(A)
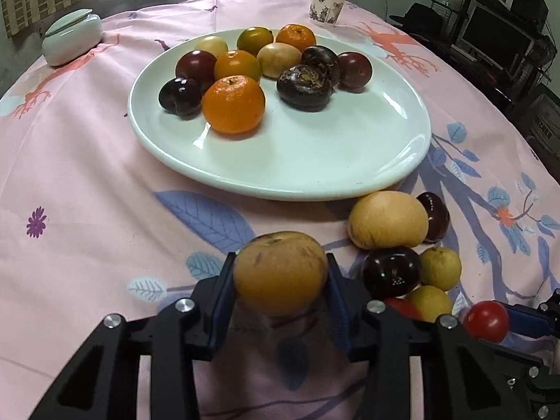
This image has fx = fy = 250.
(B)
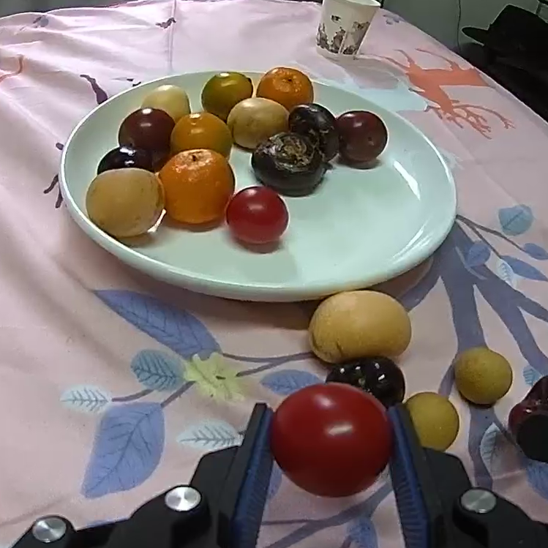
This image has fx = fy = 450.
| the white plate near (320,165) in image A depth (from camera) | 169 millimeters. |
